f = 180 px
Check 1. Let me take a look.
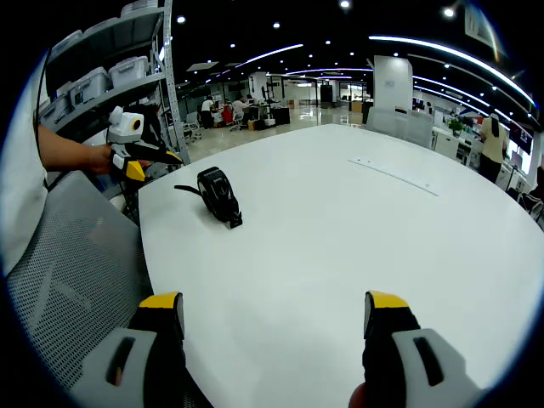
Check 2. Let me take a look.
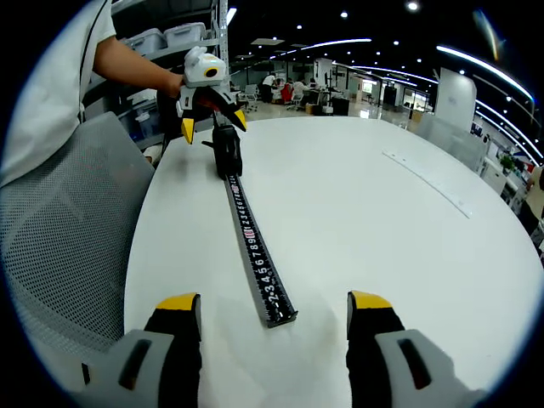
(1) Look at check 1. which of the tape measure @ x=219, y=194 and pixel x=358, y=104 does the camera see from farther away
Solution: Pixel x=358, y=104 is the farther one.
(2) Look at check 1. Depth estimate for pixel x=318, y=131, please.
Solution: It's about 84.2 centimeters away.
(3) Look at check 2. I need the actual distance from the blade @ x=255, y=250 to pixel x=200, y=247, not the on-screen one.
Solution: Roughly 7.1 centimeters.
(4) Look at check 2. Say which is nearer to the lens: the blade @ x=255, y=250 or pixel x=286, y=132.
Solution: The nearer one is the blade @ x=255, y=250.
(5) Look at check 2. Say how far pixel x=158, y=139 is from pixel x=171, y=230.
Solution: About 102.9 centimeters, straight-line.
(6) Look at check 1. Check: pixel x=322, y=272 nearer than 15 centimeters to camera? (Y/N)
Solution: N
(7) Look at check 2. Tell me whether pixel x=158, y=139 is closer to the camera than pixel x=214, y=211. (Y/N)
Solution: N
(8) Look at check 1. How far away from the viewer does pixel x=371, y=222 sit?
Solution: 27.5 centimeters from the camera.
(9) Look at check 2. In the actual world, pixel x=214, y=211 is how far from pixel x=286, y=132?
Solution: They're about 38.2 centimeters apart.
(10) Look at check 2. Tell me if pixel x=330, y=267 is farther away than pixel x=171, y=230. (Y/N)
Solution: N
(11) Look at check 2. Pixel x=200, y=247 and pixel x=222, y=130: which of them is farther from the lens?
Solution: Pixel x=222, y=130 sits farther back.
